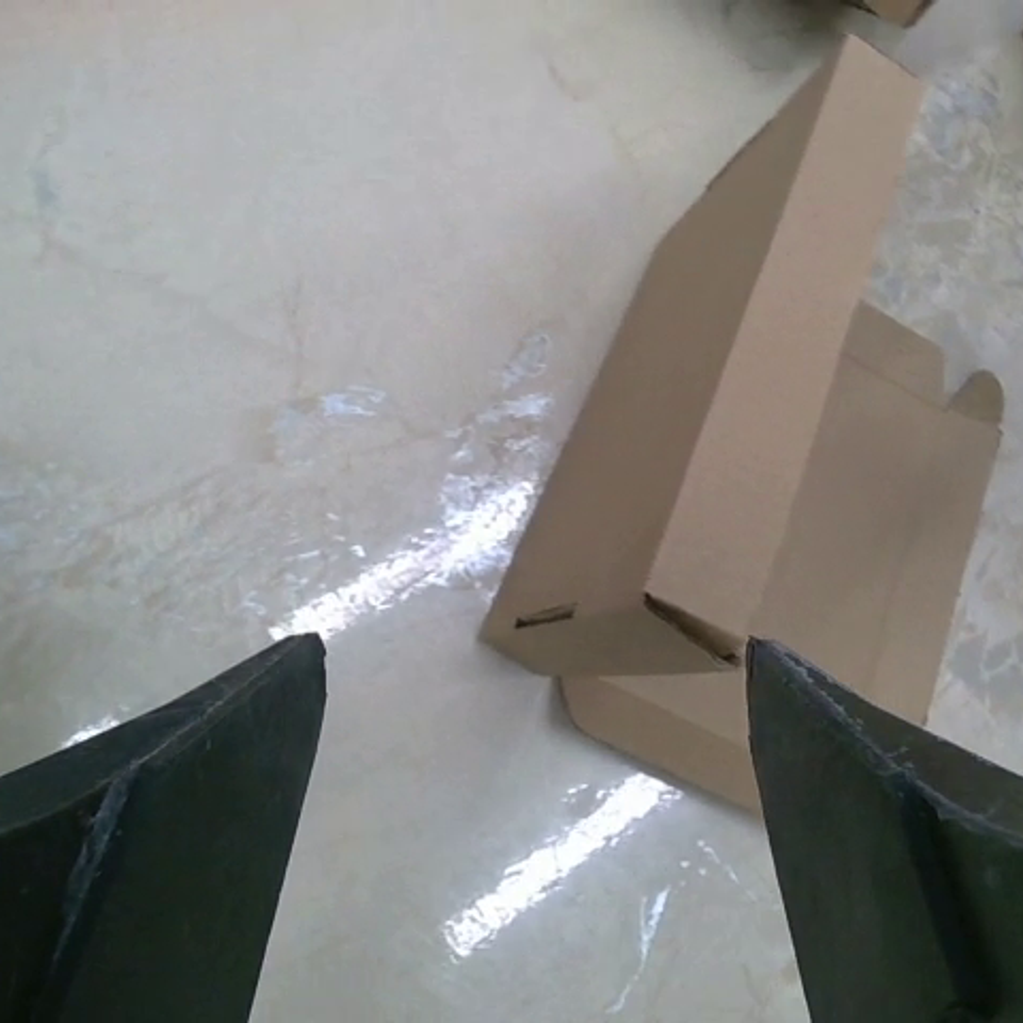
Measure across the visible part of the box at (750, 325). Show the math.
True span ≈ 21.2 cm
Opposite edges: (597, 675), (871, 50)
Span in pixels = √((871 - 597)² + (675 - 50)²) = 682 px
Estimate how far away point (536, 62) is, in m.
0.382
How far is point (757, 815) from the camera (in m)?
0.328
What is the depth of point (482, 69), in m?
0.372
